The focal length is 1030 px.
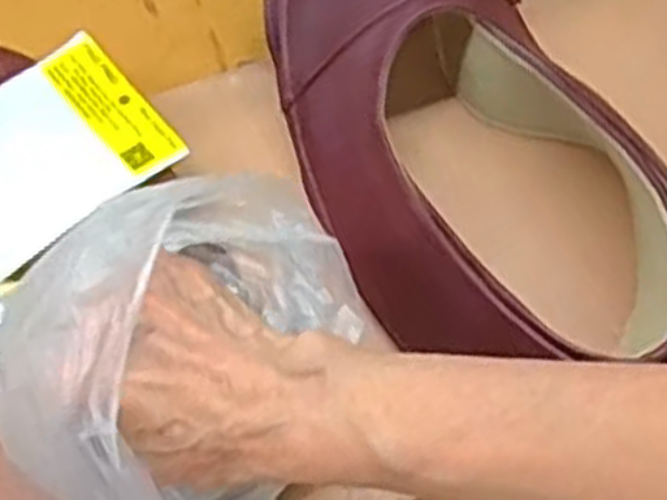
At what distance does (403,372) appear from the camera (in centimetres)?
31.1

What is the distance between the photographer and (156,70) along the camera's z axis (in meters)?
0.542

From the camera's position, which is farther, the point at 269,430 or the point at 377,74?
the point at 377,74

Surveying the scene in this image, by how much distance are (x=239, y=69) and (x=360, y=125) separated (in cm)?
10.2

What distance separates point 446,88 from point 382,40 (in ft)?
0.226

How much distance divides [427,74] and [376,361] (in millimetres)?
244

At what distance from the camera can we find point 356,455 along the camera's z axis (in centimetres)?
30.4

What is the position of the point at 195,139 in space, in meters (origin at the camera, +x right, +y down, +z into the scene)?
(-0.070, -0.056, 0.524)

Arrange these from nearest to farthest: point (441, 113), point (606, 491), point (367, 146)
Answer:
point (606, 491)
point (367, 146)
point (441, 113)

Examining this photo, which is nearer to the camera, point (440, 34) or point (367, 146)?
point (367, 146)

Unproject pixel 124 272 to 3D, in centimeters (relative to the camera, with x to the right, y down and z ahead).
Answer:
(-6.2, 0.7, 30.9)

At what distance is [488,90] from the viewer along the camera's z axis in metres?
0.505

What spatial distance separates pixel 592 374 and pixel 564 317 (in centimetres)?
19.4

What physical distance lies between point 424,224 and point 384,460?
0.522 ft

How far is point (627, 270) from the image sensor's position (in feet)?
1.573

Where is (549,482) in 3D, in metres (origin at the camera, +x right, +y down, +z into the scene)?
(0.058, 0.062, 0.276)

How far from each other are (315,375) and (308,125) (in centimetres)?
19.9

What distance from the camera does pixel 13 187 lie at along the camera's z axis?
479mm

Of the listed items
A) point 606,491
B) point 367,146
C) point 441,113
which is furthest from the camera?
point 441,113

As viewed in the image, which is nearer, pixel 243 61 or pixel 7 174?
pixel 7 174

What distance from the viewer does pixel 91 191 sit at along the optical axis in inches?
18.74

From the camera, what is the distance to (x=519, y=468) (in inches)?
11.02

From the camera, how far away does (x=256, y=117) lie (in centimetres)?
52.6
